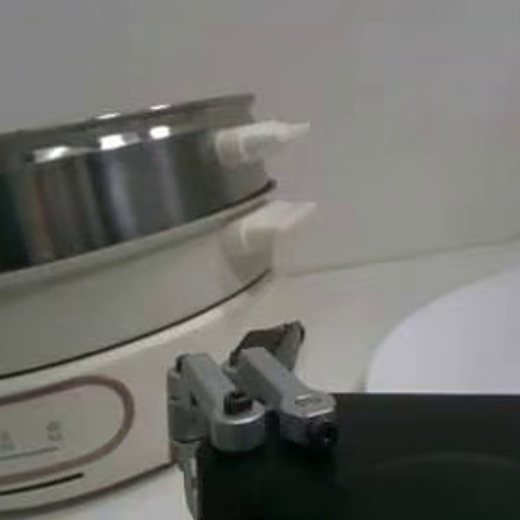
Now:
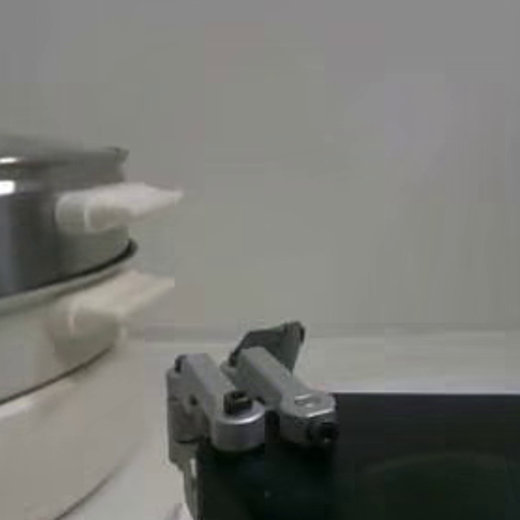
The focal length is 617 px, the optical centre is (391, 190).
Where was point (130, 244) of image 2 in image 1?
[269, 180]
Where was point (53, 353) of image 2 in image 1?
[231, 270]
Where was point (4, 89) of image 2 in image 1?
[112, 70]
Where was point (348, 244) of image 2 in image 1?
[448, 165]
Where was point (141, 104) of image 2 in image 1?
[236, 63]
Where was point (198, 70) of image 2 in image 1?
[282, 21]
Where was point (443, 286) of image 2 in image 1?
out of view
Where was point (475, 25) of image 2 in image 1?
out of view
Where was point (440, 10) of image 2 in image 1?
out of view
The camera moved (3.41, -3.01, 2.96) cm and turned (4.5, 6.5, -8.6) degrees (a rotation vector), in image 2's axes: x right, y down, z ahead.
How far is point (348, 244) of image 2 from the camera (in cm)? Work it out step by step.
Match in image 1: (448, 165)
Lens distortion: small
Without the rotation = (448, 165) rotated by (-4.5, -6.5, 8.6) degrees = (378, 217)
Shift in x = 378 - 348 = 30 px
Pixels from centre = 378 - 391 = -13 px
Depth = (focal length * move right - pixels from centre * move ahead) / shift = (617 * 3.41 - (-13) * 2.96) / 30 = (2103.97 - (-38.48)) / 30 = 2142.45 / 30 = 71.4 cm
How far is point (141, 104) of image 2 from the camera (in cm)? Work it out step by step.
Match in image 1: (236, 63)
Lens distortion: small
Without the rotation = (236, 63) rotated by (-4.5, -6.5, 8.6) degrees = (180, 82)
Shift in x = 180 - 141 = 39 px
Pixels from centre = 180 - 391 = -211 px
Depth = (focal length * move right - pixels from centre * move ahead) / shift = (617 * 3.41 - (-211) * 2.96) / 39 = (2103.97 - (-624.56)) / 39 = 2728.53 / 39 = 70.0 cm
